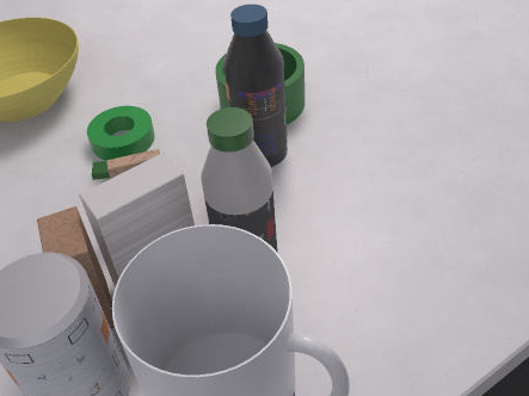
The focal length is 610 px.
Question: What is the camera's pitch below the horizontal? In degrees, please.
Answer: 46

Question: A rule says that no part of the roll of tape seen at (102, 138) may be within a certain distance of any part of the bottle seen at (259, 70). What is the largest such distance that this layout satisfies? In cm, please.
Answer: 8.7

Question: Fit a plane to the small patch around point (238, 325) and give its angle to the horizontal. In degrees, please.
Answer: 89

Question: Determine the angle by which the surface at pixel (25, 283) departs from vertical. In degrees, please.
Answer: 90

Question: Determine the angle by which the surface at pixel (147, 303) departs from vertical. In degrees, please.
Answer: 0

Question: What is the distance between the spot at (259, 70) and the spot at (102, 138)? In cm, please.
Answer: 19.0

